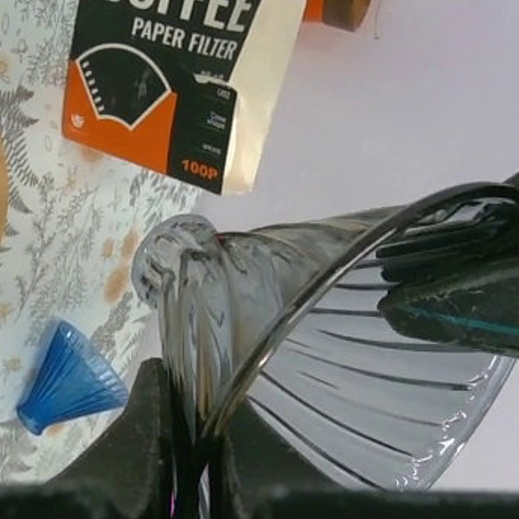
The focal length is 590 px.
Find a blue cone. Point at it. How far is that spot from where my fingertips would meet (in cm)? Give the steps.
Where the fingertips would meet: pixel (189, 366), depth ≈ 14.9 cm
Blue cone: pixel (68, 377), depth ≈ 51.3 cm
Ahead = object depth - fingertip depth = 51.3 - 14.9 = 36.4 cm
Right of the fingertips ≈ -11.0 cm
Down from the fingertips ≈ 5.3 cm
Distance = √(ahead² + right² + down²) = √(36.4² + (-11.0)² + 5.3²) = 38.4 cm
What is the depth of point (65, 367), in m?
0.513
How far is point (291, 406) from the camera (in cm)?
16.4
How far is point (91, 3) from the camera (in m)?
0.377
